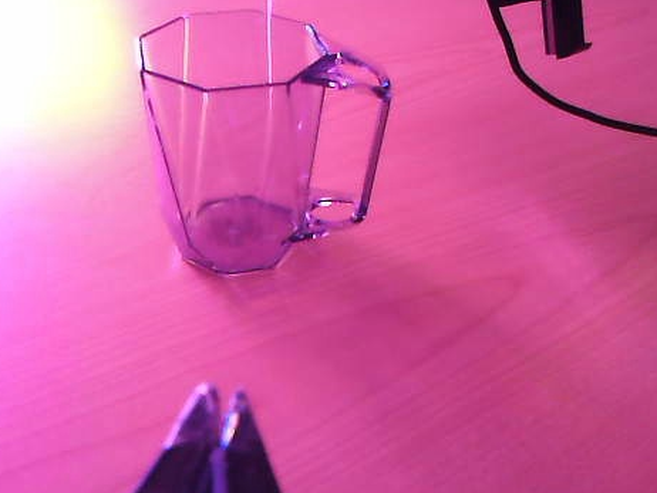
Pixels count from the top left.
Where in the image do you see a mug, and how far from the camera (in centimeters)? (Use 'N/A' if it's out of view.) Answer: (246, 155), 26.4 cm
